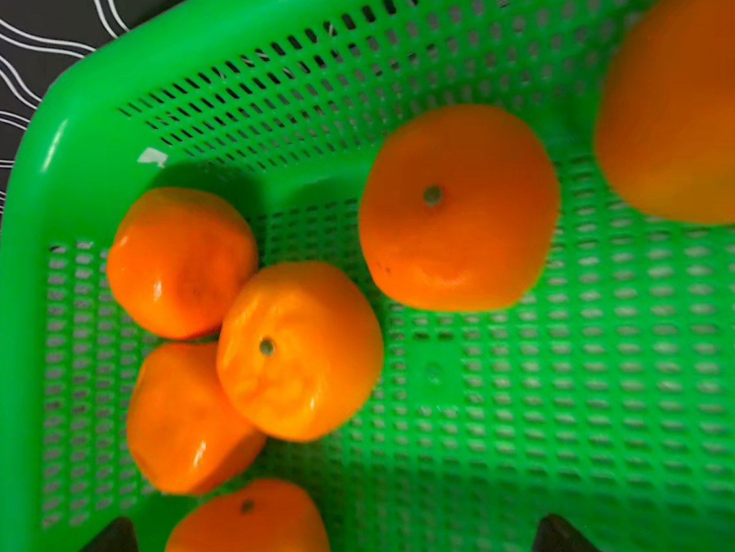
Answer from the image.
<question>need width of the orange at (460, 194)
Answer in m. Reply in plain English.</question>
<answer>For the orange at (460, 194), the width is 0.07 meters.</answer>
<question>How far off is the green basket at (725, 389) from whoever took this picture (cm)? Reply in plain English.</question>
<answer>The distance from the camera to the green basket at (725, 389) is 15 centimeters.</answer>
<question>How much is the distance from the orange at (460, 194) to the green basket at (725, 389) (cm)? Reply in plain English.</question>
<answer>Between the orange at (460, 194) and the green basket at (725, 389), the distance is 12 centimeters.</answer>
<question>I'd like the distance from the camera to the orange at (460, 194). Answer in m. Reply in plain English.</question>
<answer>The depth of the orange at (460, 194) is 0.14 meters.</answer>
